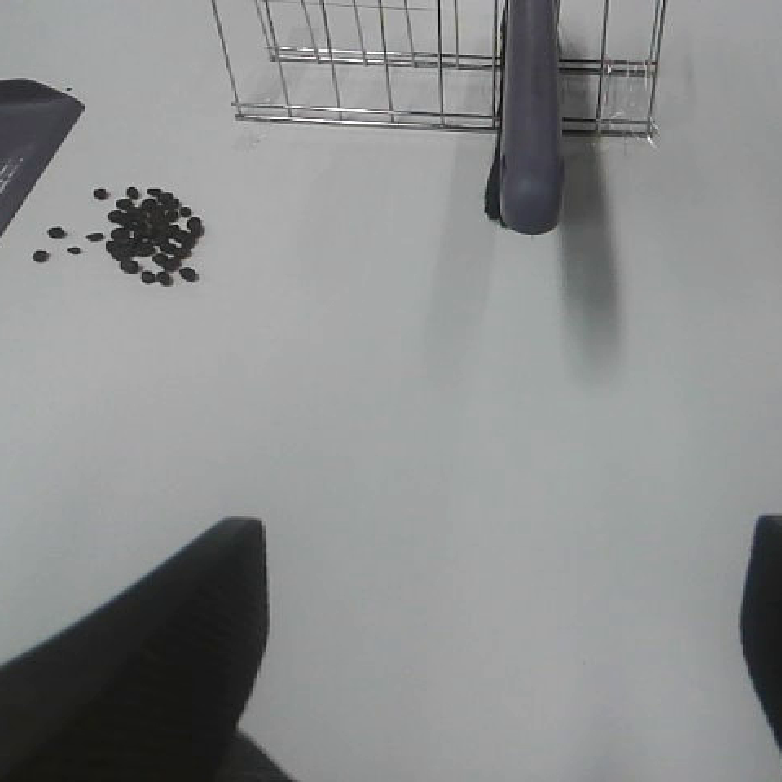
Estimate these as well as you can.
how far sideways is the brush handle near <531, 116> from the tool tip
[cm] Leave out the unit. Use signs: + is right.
1.7
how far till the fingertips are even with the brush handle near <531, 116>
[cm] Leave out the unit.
26.9
